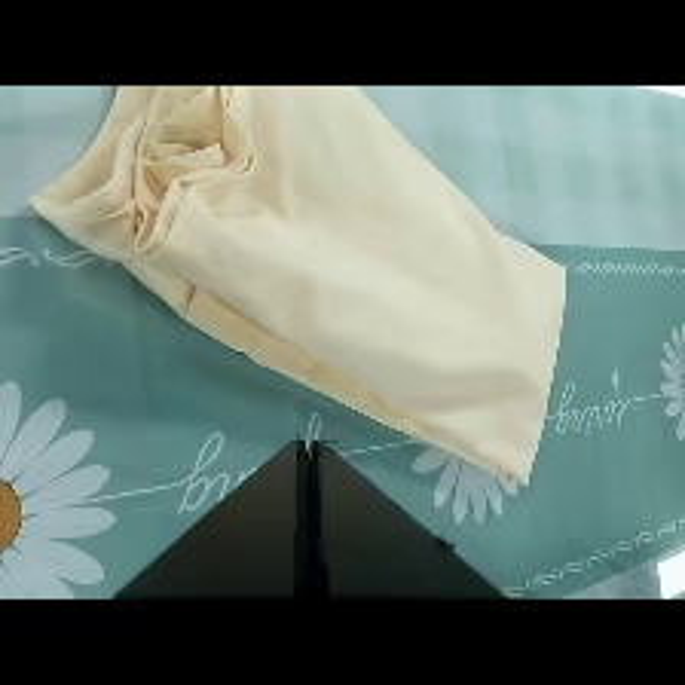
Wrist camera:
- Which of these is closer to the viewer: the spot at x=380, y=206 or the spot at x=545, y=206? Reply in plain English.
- The spot at x=380, y=206 is nearer.
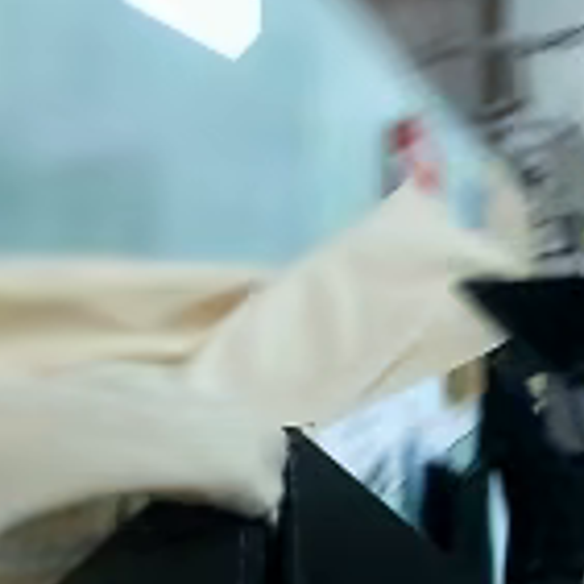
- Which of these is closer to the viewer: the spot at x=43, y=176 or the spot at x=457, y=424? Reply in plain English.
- The spot at x=43, y=176 is nearer.
